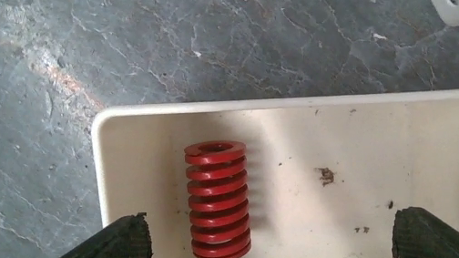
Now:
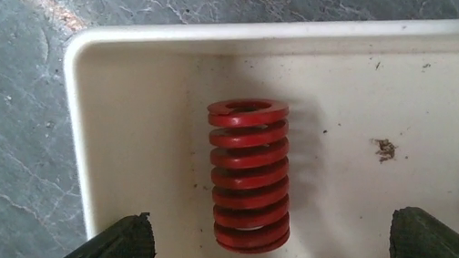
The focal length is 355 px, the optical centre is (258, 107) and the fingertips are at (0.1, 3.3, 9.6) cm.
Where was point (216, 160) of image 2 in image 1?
[192, 190]
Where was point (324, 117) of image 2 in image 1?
[277, 152]
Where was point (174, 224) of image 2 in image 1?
[161, 243]
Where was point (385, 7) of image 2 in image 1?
[315, 68]
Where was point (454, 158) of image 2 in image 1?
[379, 179]
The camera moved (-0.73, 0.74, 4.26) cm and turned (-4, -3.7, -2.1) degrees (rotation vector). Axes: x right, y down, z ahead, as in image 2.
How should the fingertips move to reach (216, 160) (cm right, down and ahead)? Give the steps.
Same point in image 1: (192, 190)
Lens distortion: small
Without the rotation = (192, 190) rotated by (4, 3.7, 2.1) degrees = (214, 162)
Parallax in x = 214 − 216 = -2 px, too small to triangulate
Estimated depth ≈ 12.6 cm
Right of the camera = (x − centre x) × depth / focal length = (216 − 258) × 12.6 / 355 = -1.5 cm
Down from the camera = (y − centre y) × depth / focal length = (160 − 107) × 12.6 / 355 = 1.9 cm
From the fingertips = (right, down, depth) − fingertips = (-1.5, 1.9, 12.6) − (0.1, 3.3, 9.6) = (-1.6, -1.4, 3.0) cm
Between the fingers? no
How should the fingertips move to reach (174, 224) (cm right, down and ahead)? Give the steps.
Same point in image 1: (161, 243)
Lens distortion: small
Without the rotation = (161, 243) rotated by (4, 3.7, 2.1) degrees = (183, 210)
Parallax in y = 210 − 224 = -14 px
Pixels from centre = 210 − 107 = 103 px
Depth = (focal length × move down − pixels from centre × move ahead) / parallax = (355 × 0.74 − 103 × 4.26) / (-14) = (262.7 − 438.78) / (-14) = -176.08 / (-14) = 12.6 cm
Right of the camera = (x − centre x) × depth / focal length = (174 − 258) × 12.6 / 355 = -3.0 cm
Down from the camera = (y − centre y) × depth / focal length = (224 − 107) × 12.6 / 355 = 4.2 cm
From the fingertips = (right, down, depth) − fingertips = (-3.0, 4.2, 12.6) − (0.1, 3.3, 9.6) = (-3.1, 0.9, 3.0) cm
Between the fingers? no
